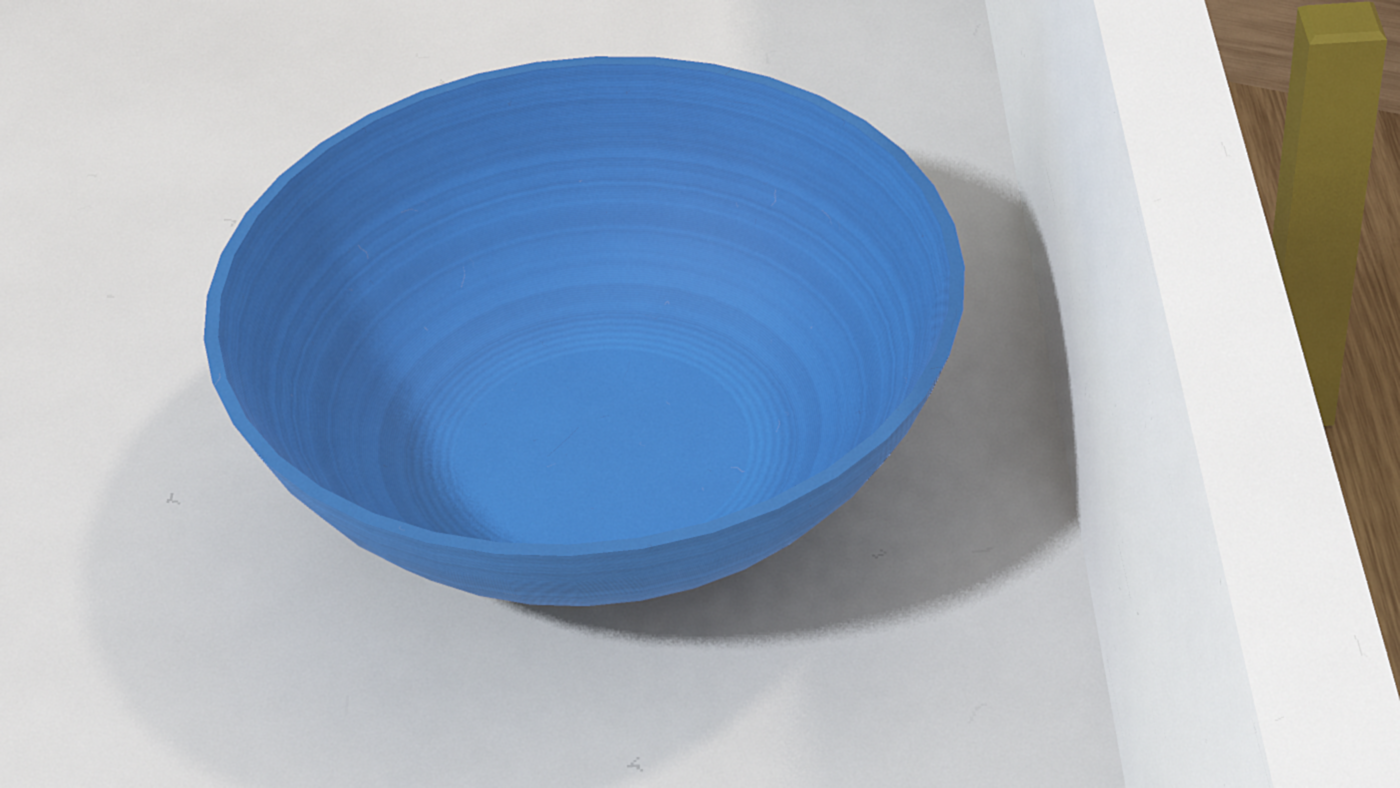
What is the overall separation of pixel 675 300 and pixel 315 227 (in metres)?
0.084

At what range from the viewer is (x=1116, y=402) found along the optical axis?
0.515 m

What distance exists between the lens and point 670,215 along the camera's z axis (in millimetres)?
636

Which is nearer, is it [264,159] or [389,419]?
[389,419]

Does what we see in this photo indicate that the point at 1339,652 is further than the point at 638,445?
No

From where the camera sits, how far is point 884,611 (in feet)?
1.877

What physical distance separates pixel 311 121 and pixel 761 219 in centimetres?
14.0

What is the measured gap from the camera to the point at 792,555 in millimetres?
585

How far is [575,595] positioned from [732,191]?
5.16 inches

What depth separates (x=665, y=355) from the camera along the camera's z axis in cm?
62.7

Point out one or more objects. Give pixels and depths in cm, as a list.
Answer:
- bowl (586, 324): 63.4 cm

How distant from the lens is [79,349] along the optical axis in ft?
2.120

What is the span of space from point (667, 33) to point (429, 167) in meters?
0.119

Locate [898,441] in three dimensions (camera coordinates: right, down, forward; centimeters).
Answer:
(3.9, 0.9, 54.8)

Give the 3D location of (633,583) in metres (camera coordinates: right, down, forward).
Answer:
(-0.013, 0.036, 0.531)

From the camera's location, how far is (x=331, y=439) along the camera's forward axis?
59.2 centimetres

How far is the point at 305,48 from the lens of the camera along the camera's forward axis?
729 millimetres
